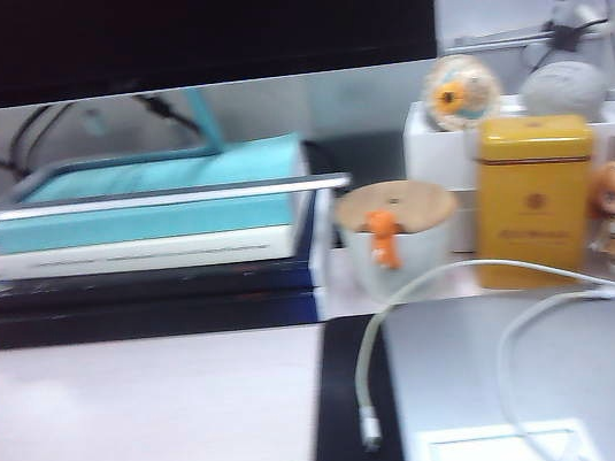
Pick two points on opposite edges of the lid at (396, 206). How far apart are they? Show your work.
Real span ≈ 10.3 cm
Endpoints: (336, 206), (455, 206)
Apparent span = 455 − 336 = 119 px
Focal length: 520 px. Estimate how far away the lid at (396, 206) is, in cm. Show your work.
Depth = focal length × real span ÷ apparent span = 520 × 10.3 ÷ 119 = 45.0 cm
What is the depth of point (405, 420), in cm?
31.4
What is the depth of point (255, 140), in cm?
59.7
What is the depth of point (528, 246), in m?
0.435
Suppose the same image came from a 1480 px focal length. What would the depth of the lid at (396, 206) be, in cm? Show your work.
Depth = focal length × real span ÷ apparent span = 1480 × 10.3 ÷ 119 = 128.1 cm
